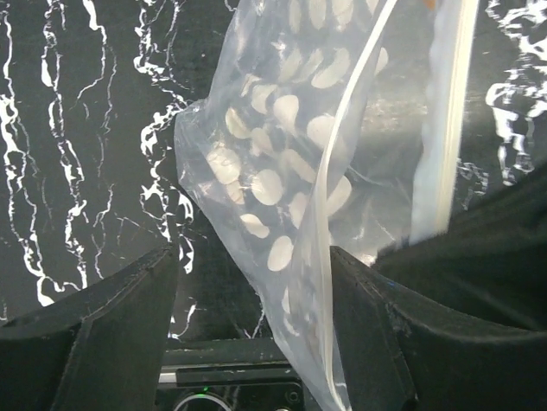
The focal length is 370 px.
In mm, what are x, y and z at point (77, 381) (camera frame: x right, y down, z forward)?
(-36, 32, 65)

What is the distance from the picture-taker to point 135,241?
0.366 m

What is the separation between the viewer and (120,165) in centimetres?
36.2

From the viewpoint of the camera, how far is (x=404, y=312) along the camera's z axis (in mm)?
81

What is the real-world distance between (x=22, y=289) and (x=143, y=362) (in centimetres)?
36.2

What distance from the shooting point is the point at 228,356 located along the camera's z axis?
1.207ft

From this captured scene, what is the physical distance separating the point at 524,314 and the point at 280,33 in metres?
0.303

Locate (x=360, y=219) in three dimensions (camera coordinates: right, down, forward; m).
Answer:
(0.081, 0.013, 0.354)

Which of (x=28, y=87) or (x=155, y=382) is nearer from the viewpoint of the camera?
(x=155, y=382)

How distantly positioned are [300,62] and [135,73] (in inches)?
6.25

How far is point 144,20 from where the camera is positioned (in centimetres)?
35.1

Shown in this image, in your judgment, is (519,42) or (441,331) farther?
(519,42)

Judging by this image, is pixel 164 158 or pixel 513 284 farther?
pixel 164 158

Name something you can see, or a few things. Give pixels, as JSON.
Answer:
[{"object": "bag", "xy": [285, 153]}]

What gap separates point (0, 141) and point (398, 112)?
0.396 meters

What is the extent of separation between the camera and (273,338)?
356 mm

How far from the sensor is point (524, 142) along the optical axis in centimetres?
33.4

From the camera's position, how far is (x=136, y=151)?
360 millimetres
